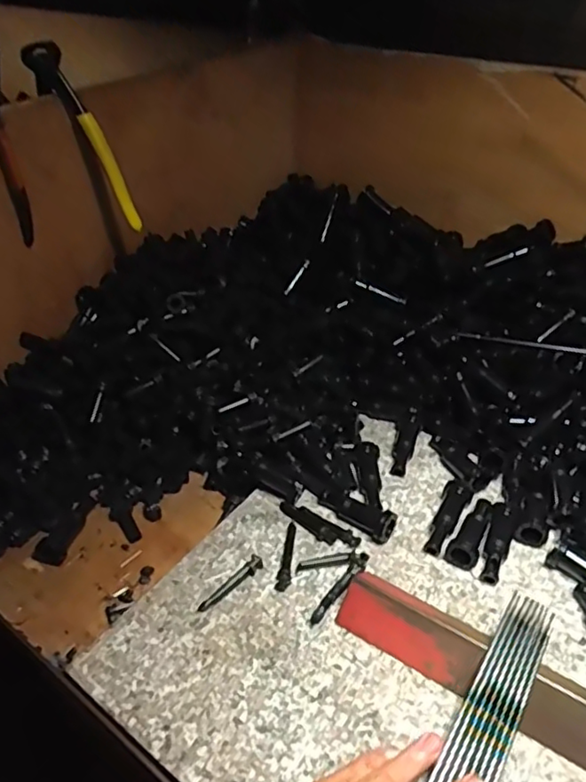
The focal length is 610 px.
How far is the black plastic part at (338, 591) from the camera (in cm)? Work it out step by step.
Opposite edges: (365, 553), (313, 625)
Physical size ≈ 6.5 cm
Size in pixels = √((365 − 313)² + (625 − 553)²) = 89 px
Depth = focal length × physical size / size in pixels = 610 × 6.5 / 89 = 44.6 cm
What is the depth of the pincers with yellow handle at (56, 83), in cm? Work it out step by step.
Opposite edges: (34, 42), (135, 231)
Physical size ≈ 18.9 cm
Size in pixels = √((135 − 34)² + (231 − 42)²) = 214 px
Depth = focal length × physical size / size in pixels = 610 × 18.9 / 214 = 53.9 cm
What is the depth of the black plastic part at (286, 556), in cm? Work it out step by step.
Opposite edges: (293, 522), (279, 592)
Physical size ≈ 5.5 cm
Size in pixels = √((293 − 279)² + (592 − 522)²) = 71 px
Depth = focal length × physical size / size in pixels = 610 × 5.5 / 71 = 47.3 cm
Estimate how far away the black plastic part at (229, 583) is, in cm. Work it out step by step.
Opposite edges: (201, 612), (259, 557)
Physical size ≈ 5.9 cm
Size in pixels = √((259 − 201)² + (612 − 557)²) = 80 px
Depth = focal length × physical size / size in pixels = 610 × 5.9 / 80 = 45.0 cm
